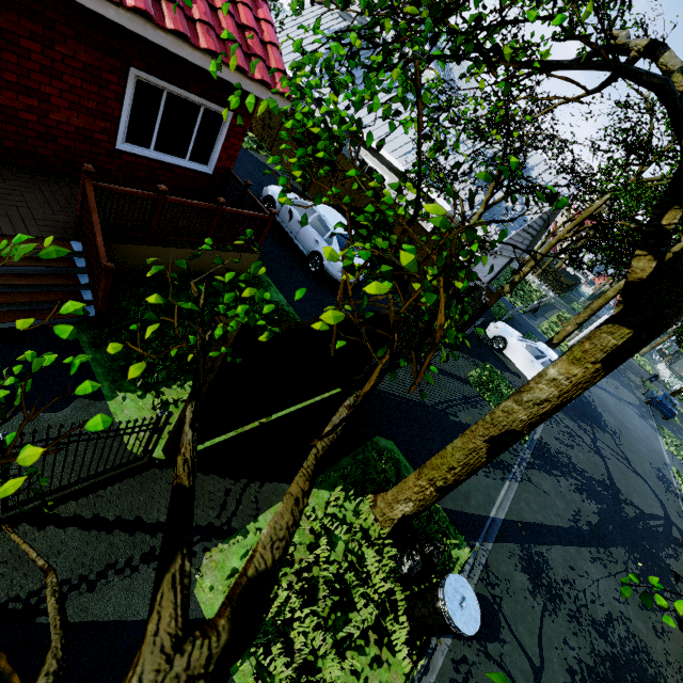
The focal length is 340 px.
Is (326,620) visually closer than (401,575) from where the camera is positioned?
Yes

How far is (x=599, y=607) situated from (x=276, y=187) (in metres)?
14.1

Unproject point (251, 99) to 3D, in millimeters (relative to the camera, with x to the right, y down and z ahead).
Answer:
(-795, -2130, 3010)

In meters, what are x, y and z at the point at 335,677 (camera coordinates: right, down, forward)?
(-0.07, 4.00, 4.07)

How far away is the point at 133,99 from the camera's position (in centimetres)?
610

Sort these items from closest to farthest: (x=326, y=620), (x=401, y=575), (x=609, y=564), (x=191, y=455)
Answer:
(x=191, y=455) → (x=326, y=620) → (x=401, y=575) → (x=609, y=564)

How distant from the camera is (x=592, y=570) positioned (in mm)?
8258

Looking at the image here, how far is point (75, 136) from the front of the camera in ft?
19.5

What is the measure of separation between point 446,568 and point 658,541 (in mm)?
10430

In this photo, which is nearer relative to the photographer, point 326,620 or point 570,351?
point 570,351

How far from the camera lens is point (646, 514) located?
40.0 ft

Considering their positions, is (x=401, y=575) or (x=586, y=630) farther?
(x=586, y=630)

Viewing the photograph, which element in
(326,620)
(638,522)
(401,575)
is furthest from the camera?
(638,522)

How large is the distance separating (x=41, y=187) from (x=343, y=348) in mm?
5674

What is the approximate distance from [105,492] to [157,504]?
0.59 metres

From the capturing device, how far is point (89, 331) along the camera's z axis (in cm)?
522

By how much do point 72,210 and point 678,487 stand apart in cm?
2512

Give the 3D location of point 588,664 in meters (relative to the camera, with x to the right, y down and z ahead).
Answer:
(4.52, 5.90, 6.25)

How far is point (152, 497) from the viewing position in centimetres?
424

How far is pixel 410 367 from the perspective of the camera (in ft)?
33.0

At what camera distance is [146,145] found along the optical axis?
6770 millimetres

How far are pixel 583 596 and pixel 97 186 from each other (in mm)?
12045

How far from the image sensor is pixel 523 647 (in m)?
5.77
